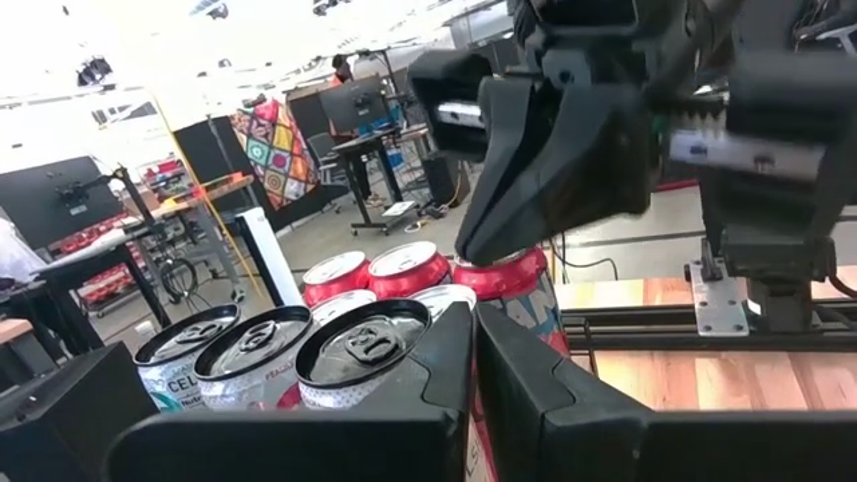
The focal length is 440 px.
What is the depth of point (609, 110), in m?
0.15
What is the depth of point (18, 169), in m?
2.27
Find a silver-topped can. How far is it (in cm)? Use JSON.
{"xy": [165, 356], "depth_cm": 21.1}
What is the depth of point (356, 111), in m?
3.94
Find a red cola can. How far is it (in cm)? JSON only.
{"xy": [513, 285], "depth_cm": 27.1}
